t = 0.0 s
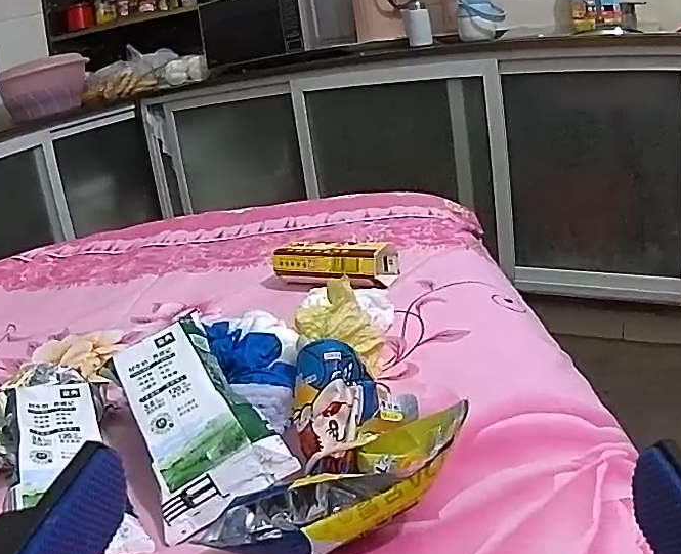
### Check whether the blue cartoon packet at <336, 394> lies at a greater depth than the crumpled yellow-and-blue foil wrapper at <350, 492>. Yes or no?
yes

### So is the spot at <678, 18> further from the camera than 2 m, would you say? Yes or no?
no

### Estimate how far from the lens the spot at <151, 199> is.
2.22 m

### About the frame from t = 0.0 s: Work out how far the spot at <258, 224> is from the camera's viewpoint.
0.88 m

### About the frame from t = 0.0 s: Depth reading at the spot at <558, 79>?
1.33 m

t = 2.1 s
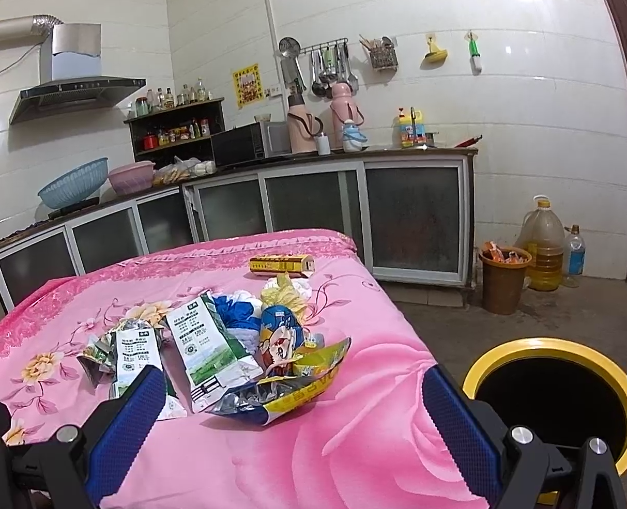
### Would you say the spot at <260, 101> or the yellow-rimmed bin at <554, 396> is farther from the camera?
the spot at <260, 101>

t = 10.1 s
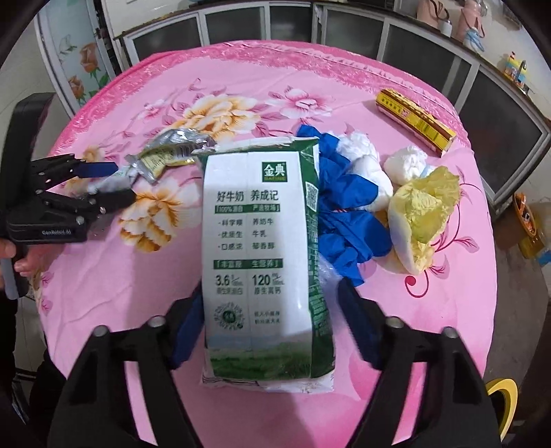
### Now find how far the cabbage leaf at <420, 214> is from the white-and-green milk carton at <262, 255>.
0.11 m

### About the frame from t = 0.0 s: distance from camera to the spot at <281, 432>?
0.36 m

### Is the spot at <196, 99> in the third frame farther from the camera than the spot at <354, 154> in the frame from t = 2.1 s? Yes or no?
no

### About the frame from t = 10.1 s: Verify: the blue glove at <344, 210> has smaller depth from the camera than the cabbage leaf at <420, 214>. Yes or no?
no

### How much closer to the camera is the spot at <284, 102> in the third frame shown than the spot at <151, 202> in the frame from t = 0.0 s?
1.96 m

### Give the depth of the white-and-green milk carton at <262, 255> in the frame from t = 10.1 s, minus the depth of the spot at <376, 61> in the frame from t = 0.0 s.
-1.45 m

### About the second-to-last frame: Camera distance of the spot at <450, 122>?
1.64 m

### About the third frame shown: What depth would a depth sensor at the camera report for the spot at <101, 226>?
0.16 m

